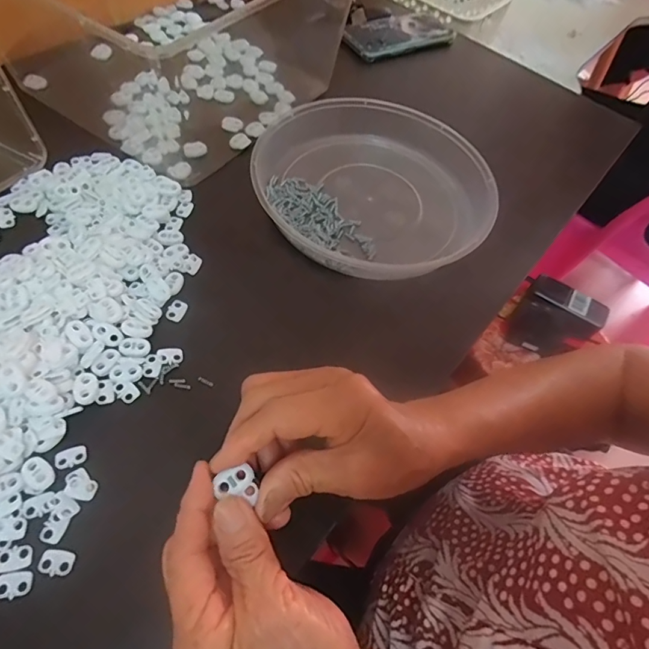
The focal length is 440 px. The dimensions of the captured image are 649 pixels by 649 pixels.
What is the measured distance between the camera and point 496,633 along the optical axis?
25.1cm

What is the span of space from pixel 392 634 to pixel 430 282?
291mm

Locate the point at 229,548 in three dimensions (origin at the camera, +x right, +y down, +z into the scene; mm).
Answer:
(-46, 108, 214)

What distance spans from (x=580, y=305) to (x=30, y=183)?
798 millimetres

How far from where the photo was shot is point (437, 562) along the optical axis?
33.6 centimetres

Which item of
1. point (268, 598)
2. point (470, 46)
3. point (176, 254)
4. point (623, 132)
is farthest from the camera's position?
point (470, 46)

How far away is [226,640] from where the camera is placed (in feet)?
0.616

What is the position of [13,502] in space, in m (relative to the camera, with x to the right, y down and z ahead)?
(-0.191, 0.110, 0.273)

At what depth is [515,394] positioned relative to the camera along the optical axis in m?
0.299

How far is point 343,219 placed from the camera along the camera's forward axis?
1.431 feet

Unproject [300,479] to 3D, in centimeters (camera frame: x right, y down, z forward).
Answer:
(-1.2, 8.0, 23.0)

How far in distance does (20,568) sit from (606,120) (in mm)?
776

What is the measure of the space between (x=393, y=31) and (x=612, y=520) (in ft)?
2.185

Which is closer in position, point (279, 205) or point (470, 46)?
point (279, 205)

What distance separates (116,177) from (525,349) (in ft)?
2.185

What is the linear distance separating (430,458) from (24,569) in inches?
9.56

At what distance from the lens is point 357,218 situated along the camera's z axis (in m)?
0.440

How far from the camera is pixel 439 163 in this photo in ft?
1.618

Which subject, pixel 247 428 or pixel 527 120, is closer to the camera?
pixel 247 428

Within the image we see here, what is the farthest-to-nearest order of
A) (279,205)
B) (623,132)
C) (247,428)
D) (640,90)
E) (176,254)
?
1. (640,90)
2. (623,132)
3. (279,205)
4. (176,254)
5. (247,428)

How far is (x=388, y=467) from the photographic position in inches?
8.99

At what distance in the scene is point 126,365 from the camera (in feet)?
1.078

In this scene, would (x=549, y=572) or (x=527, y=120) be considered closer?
(x=549, y=572)
